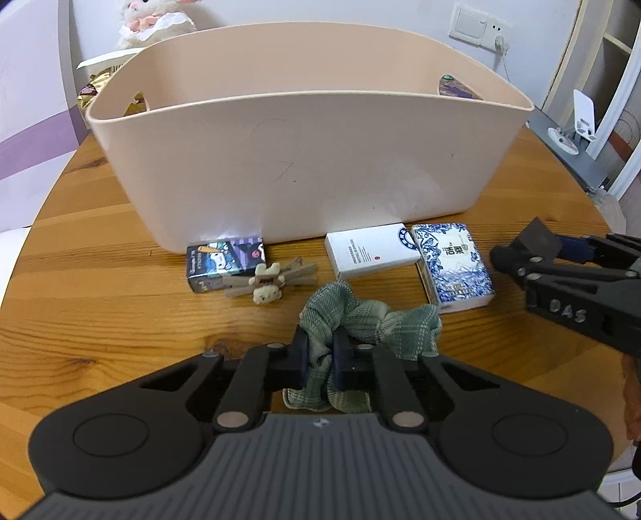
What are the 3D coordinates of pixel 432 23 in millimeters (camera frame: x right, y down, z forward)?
(228, -488, 437)

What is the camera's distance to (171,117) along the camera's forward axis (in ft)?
0.33

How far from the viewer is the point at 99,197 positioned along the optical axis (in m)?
0.23

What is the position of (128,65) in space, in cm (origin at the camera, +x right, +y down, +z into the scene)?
(-14.6, -14.9, 15.4)

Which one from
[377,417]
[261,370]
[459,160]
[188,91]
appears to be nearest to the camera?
[377,417]

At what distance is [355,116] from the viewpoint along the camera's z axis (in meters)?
0.12

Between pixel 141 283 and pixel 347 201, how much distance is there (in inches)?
5.84

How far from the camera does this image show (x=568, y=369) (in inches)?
6.26

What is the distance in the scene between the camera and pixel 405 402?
6.6 centimetres

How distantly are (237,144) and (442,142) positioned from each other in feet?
0.35

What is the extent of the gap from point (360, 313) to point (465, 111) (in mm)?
118

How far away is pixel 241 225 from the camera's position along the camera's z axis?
170 millimetres

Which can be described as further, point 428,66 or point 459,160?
point 428,66

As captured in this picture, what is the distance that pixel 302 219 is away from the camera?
7.04 inches

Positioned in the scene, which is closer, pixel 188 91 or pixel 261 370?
pixel 261 370

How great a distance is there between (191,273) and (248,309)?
4.1 centimetres

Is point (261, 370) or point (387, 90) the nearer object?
point (261, 370)

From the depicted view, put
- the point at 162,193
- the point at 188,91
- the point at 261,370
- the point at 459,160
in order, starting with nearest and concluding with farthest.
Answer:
the point at 261,370
the point at 162,193
the point at 459,160
the point at 188,91

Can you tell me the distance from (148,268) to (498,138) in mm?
253

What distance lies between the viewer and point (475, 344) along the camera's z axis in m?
0.17

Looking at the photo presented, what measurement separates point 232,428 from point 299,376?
4.1 centimetres

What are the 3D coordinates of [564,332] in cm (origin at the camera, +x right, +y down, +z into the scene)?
(19.7, 5.8, 17.8)

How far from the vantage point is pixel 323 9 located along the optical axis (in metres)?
0.41
